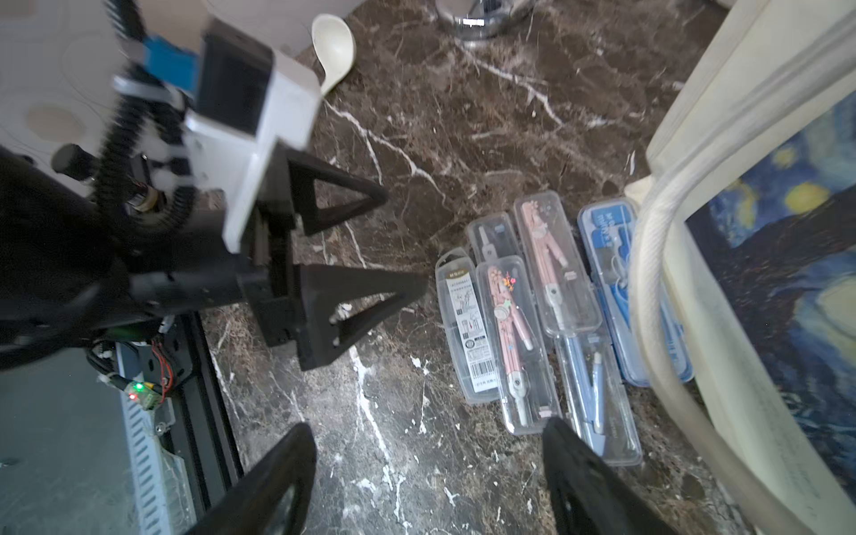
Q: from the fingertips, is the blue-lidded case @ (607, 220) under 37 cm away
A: Yep
